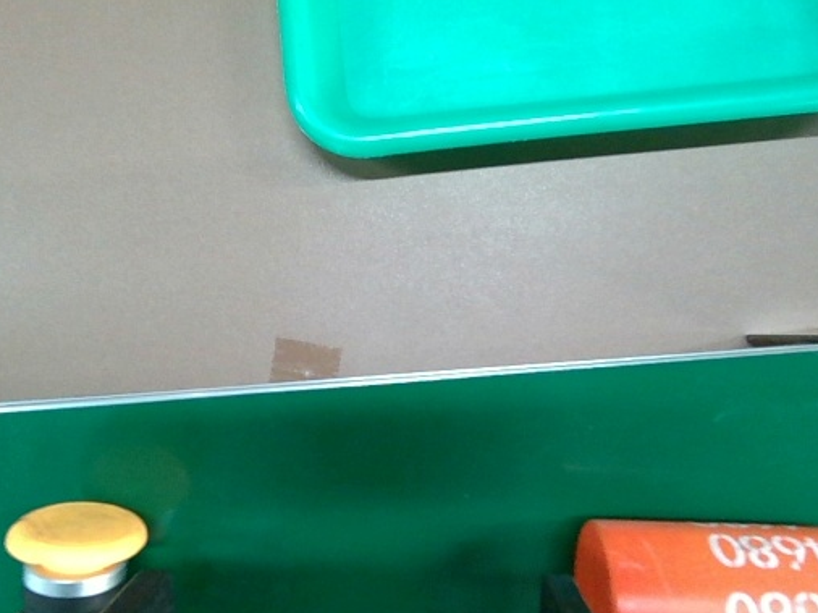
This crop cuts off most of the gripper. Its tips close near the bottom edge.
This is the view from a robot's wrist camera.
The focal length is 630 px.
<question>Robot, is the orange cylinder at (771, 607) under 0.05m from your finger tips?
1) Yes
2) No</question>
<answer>2</answer>
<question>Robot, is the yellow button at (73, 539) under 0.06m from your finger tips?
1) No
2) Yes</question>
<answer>1</answer>
